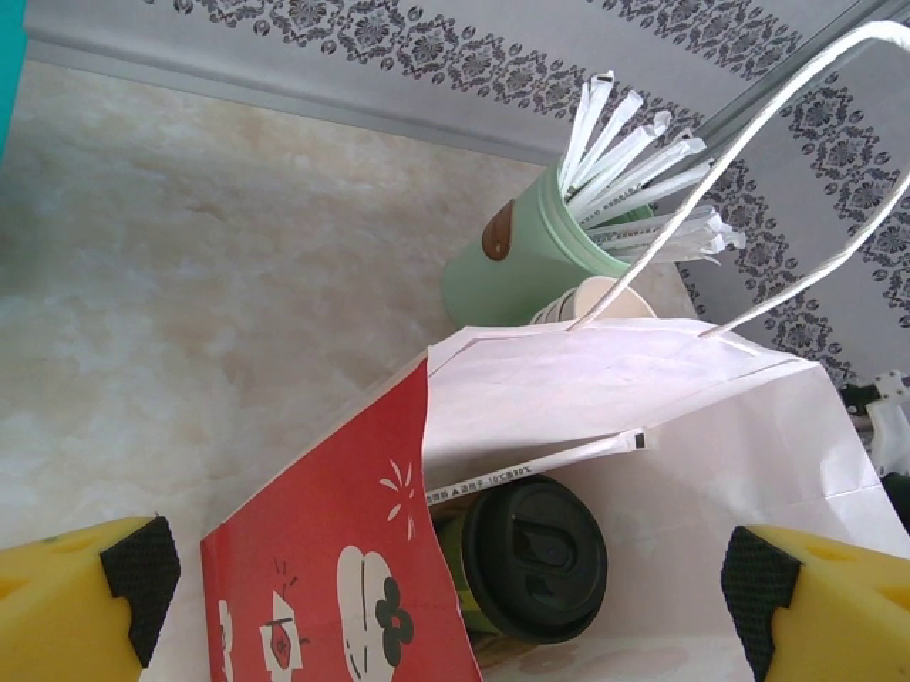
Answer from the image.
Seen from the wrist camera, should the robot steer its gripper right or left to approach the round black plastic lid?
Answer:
right
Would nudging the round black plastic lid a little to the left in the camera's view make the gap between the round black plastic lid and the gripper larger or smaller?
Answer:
smaller
